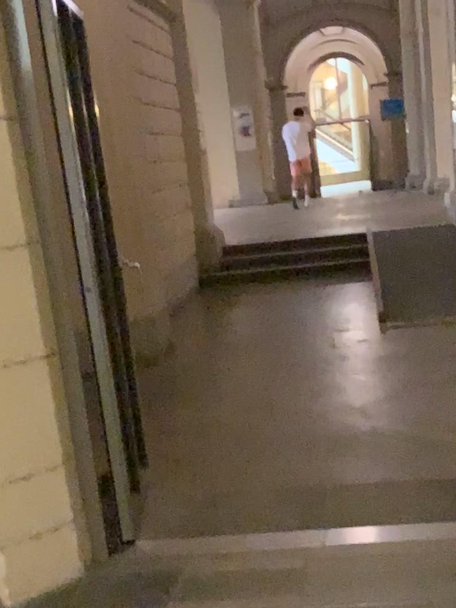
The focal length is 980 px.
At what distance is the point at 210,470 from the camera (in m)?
4.57

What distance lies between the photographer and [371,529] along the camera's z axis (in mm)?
3712

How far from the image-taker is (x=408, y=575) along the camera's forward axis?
326 centimetres

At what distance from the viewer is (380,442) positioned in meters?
4.67

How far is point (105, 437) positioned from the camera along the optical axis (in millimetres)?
3733

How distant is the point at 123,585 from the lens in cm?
346

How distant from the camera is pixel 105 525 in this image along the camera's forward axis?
3.74 meters

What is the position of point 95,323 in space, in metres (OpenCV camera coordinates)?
(-0.50, 0.07, 3.72)

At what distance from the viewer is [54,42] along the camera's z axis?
3709mm

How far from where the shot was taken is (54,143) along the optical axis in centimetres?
357
